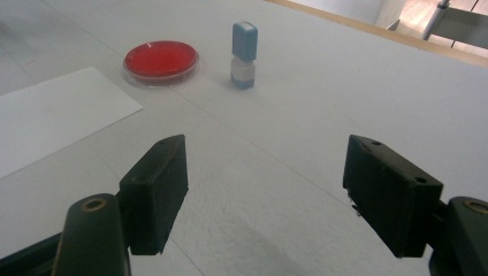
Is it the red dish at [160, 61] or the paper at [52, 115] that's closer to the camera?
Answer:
the paper
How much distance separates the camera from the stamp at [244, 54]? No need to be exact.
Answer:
23 cm
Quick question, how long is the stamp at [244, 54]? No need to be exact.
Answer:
6 cm
